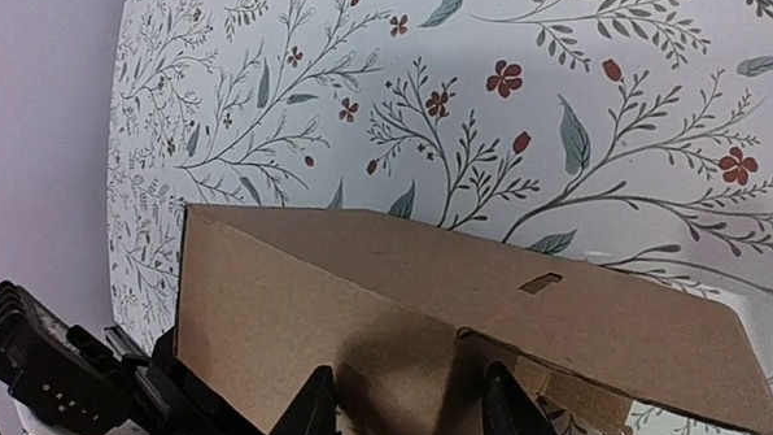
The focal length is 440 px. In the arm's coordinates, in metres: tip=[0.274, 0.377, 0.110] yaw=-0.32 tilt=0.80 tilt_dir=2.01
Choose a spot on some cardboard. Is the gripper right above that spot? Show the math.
Cardboard: pixel (405, 304)
Spot straight below the gripper: (407, 383)
Error right in the image ≈ 0.006 m
Error up in the image ≈ 0.021 m
Image right, in the arm's axes = (cos(yaw), sin(yaw)) = (cos(-0.32), sin(-0.32)) = (0.949, -0.315)
Image up, in the arm's axes = (-sin(yaw), cos(yaw)) = (0.315, 0.949)
Move = error right · image right + error up · image up = 0.006 · (0.949, -0.315) + 0.021 · (0.315, 0.949) = (0.012, 0.018) m
New position = tip + move = (0.274, 0.377) + (0.012, 0.018) = (0.286, 0.395) m
Length of the move = √(0.012² + 0.018²) = 0.022 m
Lined up (within 0.02 m)? 0.022 ≥ 0.02, so no
